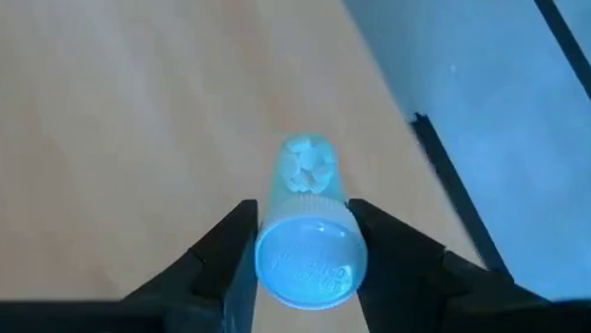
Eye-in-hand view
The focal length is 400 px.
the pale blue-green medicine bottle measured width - 2 centimetres
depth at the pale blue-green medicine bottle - 9 centimetres
